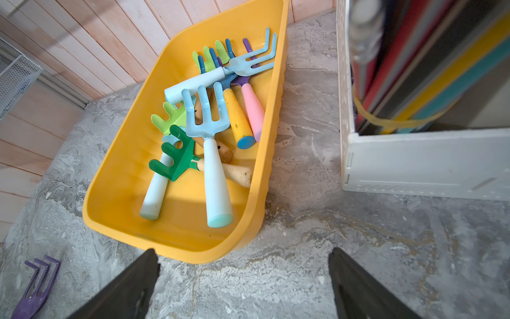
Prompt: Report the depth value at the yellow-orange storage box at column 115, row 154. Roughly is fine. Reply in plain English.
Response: Approximately 27 cm.

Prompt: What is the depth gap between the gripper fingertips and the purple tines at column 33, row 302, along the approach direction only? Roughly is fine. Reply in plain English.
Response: Something like 10 cm.

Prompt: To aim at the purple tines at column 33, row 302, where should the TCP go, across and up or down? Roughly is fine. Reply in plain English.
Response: 35 cm left and 24 cm down, then it's aligned.

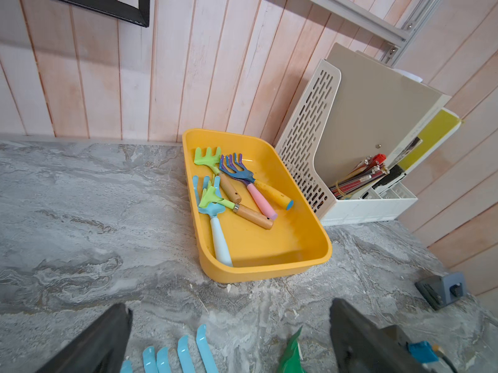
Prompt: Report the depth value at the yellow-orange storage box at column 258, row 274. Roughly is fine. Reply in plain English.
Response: Approximately 31 cm.

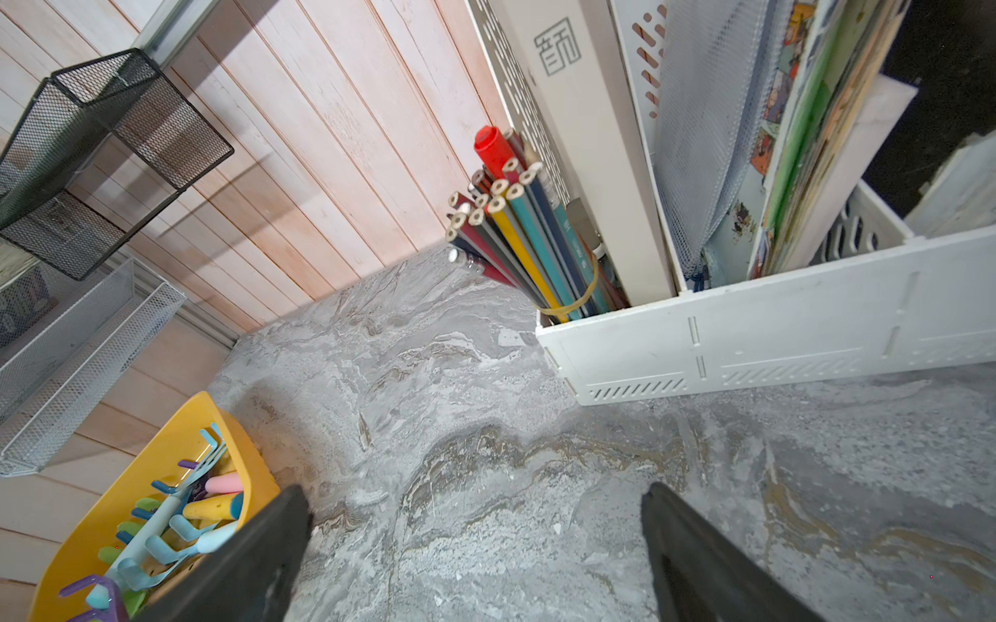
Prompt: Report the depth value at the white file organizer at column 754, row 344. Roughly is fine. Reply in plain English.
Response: Approximately 19 cm.

